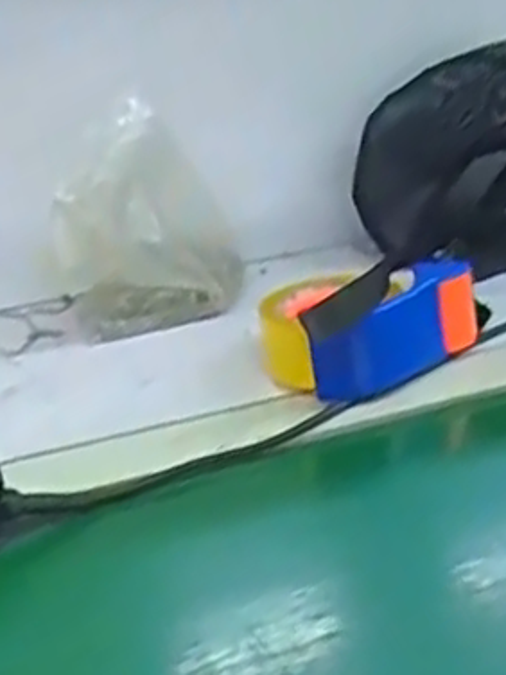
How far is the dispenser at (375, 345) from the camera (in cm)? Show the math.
Endpoints: (262, 351), (480, 318)
Physical size: about 16.0 cm
Apparent size = sqrt((480 - 262)^2 + (351 - 318)^2) = 220 px
Focal length: about 1120 px
Distance from the camera = focal length * physical size / apparent size = 1120 * 16.0 / 220 = 81.5 cm
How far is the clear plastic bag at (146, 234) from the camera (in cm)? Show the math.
Endpoints: (123, 98), (209, 317)
Physical size: about 18.3 cm
Apparent size = sqrt((209 - 123)^2 + (317 - 98)^2) = 235 px
Distance from the camera = focal length * physical size / apparent size = 1120 * 18.3 / 235 = 87.2 cm
